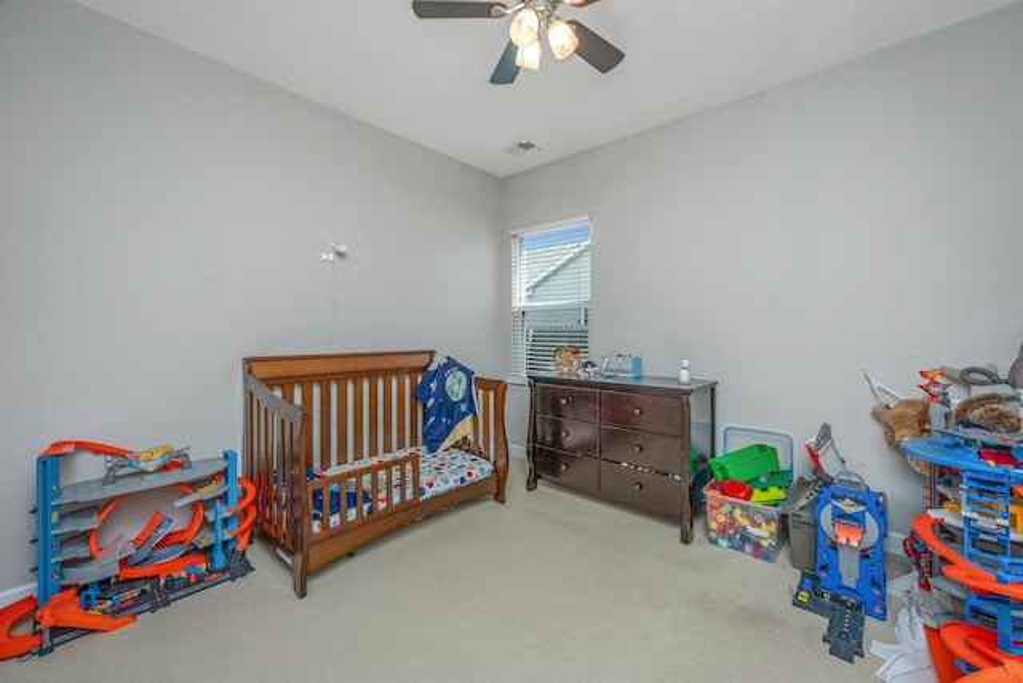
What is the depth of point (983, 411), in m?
1.717
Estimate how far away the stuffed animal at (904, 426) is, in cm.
212.1
